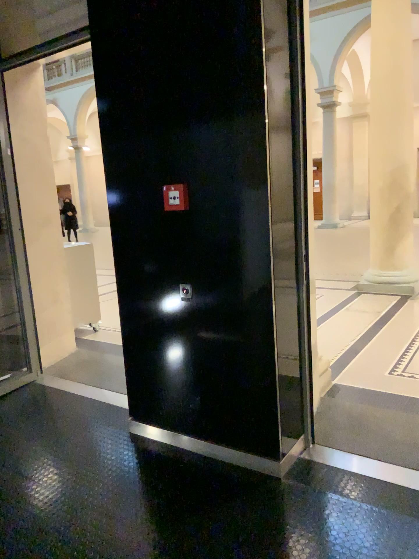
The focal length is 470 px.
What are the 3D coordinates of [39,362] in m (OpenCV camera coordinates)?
(-1.51, 0.79, 4.15)

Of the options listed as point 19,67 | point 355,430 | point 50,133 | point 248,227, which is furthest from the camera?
point 50,133

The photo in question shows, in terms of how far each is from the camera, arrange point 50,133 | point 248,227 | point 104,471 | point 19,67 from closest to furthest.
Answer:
point 248,227
point 104,471
point 19,67
point 50,133

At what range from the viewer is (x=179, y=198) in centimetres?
244

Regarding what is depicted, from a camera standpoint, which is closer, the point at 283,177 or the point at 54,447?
the point at 283,177

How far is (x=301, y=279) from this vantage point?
2764mm

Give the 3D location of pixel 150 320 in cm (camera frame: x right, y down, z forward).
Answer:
(-34, 28, 273)

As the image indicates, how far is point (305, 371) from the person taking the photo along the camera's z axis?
2877 mm

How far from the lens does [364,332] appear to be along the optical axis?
4566mm

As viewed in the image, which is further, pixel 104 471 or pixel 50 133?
pixel 50 133

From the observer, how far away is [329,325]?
15.8 feet

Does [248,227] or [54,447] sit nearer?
[248,227]

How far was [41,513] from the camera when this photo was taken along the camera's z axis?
7.60 feet

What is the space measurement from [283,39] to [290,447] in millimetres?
2112

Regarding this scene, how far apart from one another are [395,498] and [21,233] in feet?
10.7

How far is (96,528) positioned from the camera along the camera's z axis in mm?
2180

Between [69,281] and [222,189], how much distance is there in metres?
3.10

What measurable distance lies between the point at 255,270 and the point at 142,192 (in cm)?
79

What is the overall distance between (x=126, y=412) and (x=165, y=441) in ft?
1.60

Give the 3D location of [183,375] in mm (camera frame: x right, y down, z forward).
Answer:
(-145, 587, 2676)

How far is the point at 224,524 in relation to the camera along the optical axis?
212cm

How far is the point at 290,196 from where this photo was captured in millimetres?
2381

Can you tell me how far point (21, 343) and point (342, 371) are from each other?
2658 millimetres
